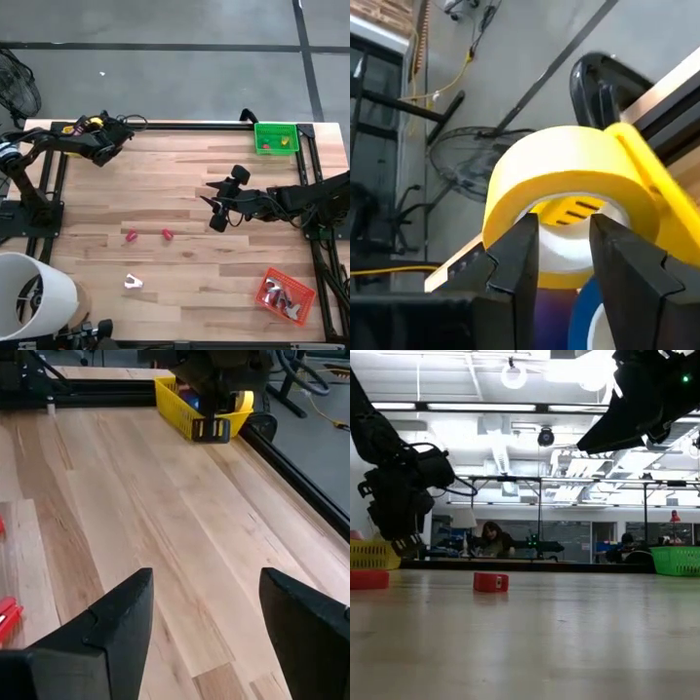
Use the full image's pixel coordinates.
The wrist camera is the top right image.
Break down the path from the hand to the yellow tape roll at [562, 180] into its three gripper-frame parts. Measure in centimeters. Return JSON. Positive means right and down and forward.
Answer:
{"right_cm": -0.2, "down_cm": -2.2, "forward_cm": -0.9}
